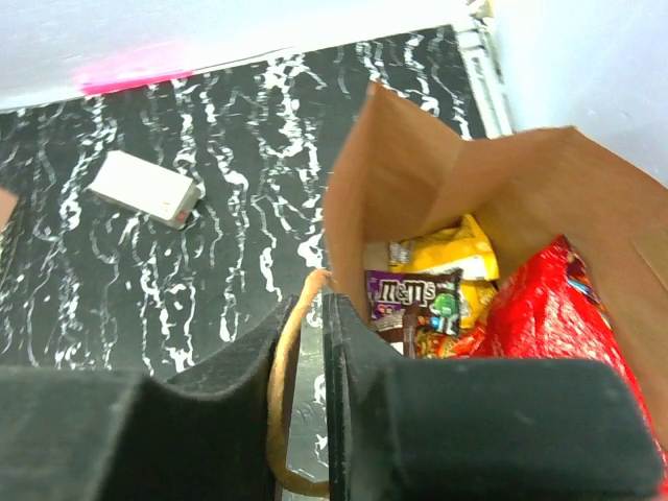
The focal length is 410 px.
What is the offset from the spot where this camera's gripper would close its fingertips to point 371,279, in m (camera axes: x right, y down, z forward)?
(0.047, 0.010, 0.290)

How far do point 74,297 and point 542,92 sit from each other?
0.588 metres

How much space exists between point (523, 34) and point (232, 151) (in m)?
0.384

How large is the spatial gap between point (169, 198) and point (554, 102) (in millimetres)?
436

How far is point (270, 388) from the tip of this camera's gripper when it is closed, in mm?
69

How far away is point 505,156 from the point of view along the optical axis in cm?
22.9

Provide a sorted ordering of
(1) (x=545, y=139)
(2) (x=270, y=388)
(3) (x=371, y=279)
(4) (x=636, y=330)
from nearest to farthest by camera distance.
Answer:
1. (2) (x=270, y=388)
2. (1) (x=545, y=139)
3. (4) (x=636, y=330)
4. (3) (x=371, y=279)

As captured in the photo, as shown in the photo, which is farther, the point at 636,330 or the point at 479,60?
the point at 479,60

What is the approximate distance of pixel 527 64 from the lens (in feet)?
1.583

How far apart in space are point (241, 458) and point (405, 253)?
38.2 cm

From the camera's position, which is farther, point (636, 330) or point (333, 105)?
point (333, 105)

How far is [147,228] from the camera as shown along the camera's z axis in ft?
1.640

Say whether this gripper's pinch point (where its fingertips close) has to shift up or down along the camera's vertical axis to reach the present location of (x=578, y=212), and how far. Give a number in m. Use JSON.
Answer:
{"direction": "up", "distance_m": 0.043}

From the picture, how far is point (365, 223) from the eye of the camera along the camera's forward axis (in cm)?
40.1

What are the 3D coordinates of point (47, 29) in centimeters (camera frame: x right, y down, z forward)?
(-35.2, -27.6, 49.8)

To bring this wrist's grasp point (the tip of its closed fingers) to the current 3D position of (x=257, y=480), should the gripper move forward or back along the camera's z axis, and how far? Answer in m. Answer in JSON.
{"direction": "back", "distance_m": 0.077}

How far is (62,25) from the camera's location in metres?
0.497

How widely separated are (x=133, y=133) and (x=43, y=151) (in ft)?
0.416

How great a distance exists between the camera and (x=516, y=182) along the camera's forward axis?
28.2cm

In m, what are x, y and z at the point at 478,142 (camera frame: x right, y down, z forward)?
(0.072, -0.056, 0.203)

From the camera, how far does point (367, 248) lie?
45.6 cm

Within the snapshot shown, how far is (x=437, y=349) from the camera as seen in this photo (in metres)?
0.354

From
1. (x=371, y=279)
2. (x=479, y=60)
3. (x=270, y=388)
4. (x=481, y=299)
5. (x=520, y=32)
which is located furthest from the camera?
(x=479, y=60)

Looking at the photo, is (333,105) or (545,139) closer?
(545,139)

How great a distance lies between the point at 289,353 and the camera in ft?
0.358

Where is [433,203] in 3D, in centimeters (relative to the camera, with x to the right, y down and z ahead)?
(7.1, -3.7, 29.6)
